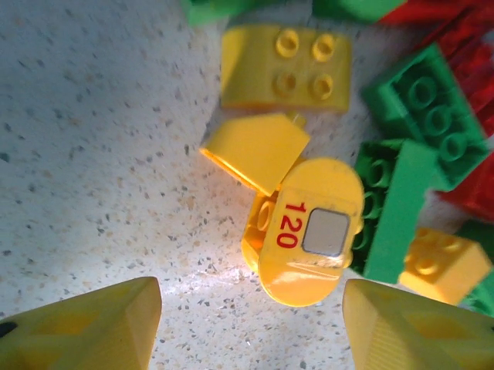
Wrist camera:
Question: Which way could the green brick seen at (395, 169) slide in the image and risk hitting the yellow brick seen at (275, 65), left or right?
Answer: left

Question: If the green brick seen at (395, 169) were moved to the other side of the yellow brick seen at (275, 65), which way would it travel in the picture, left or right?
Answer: left

